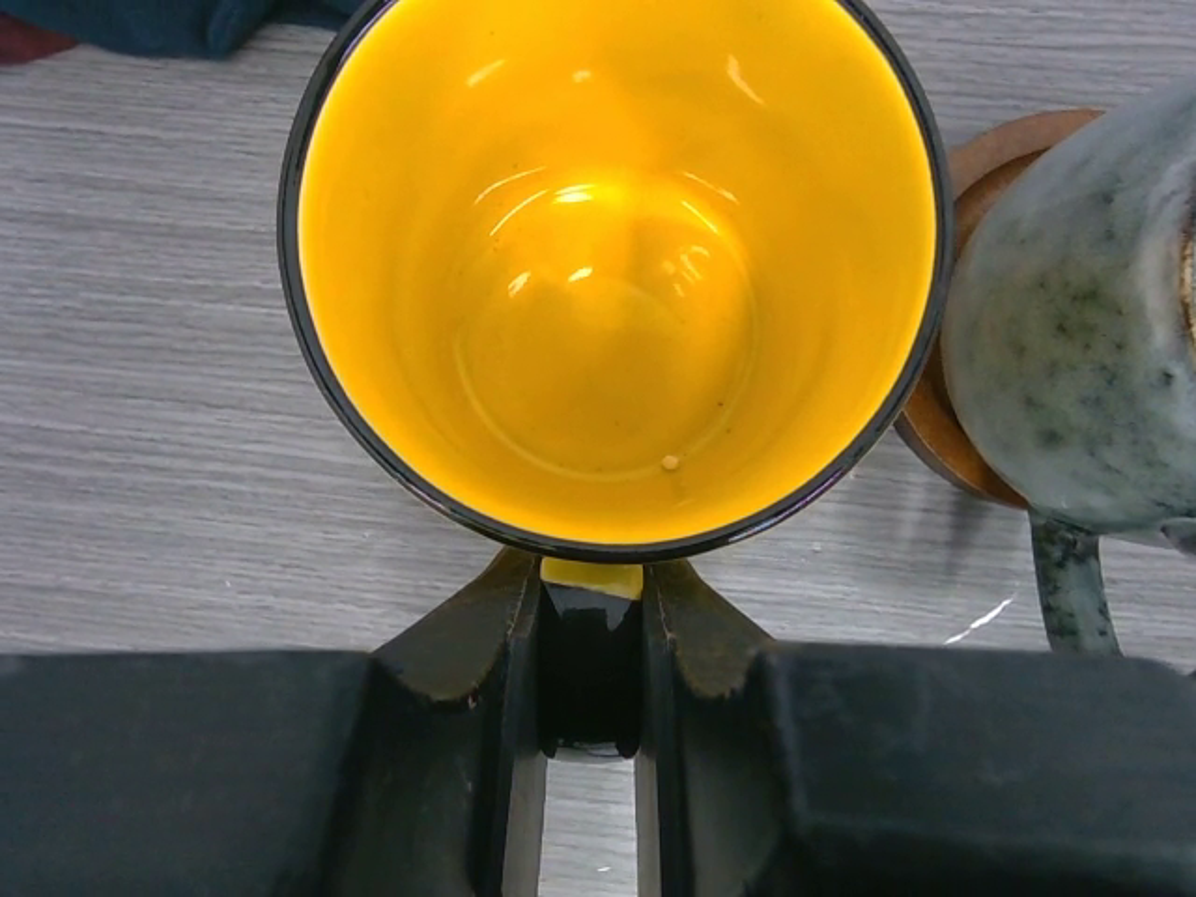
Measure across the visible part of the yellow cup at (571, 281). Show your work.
True span ≈ 8.6 cm
Endpoints: (284, 281), (944, 281)
Span in pixels = 944 - 284 = 660 px
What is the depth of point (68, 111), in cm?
20.9
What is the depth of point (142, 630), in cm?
20.7
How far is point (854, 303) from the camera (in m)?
0.115
